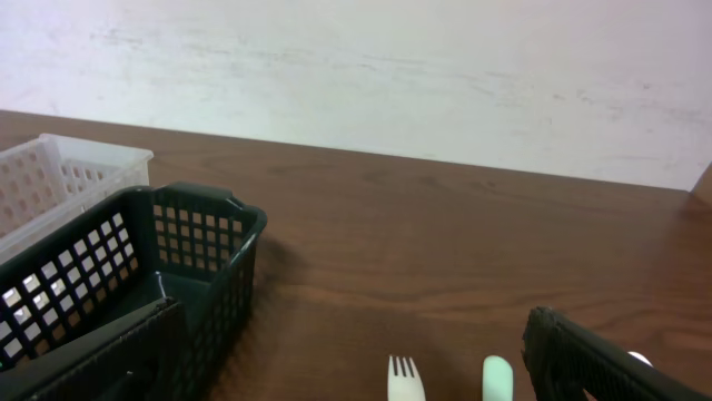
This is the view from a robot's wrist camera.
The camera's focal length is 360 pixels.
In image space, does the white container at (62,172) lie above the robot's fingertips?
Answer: Yes.
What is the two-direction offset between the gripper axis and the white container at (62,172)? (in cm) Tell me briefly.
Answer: Go 28.7cm to the left and 5.1cm down.
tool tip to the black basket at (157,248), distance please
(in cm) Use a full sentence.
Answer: From the fingertips, the distance to the black basket at (157,248) comes to 28.9cm.
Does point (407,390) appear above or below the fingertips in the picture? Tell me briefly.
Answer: Point (407,390) appears below the fingertips in the picture.
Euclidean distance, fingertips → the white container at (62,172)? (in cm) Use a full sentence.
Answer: The gap between the jaw tips and the white container at (62,172) is about 38.8cm.
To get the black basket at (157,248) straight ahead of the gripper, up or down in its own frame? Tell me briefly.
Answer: The gripper should go down.
